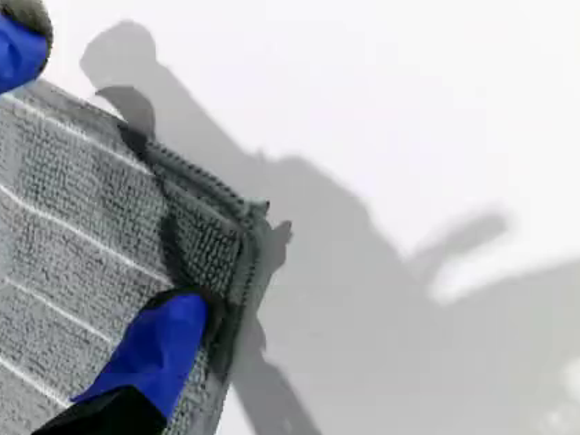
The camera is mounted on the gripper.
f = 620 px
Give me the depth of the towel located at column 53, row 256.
About 0.167 meters
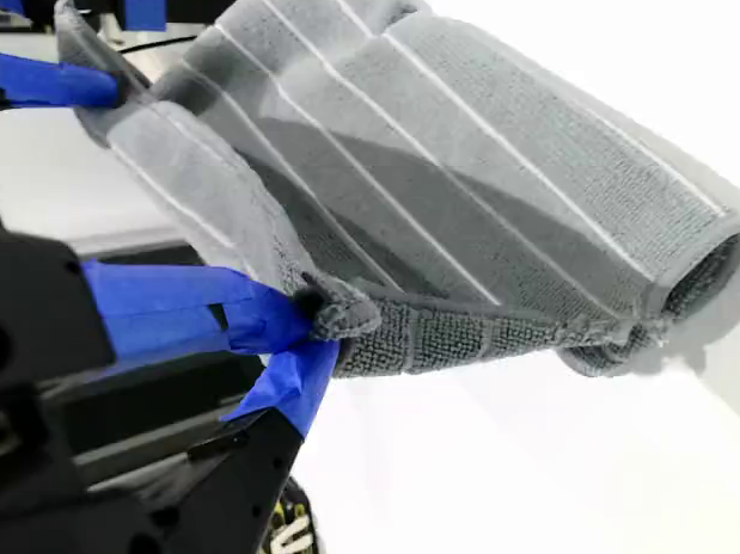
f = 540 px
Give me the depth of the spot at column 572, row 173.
About 0.193 meters
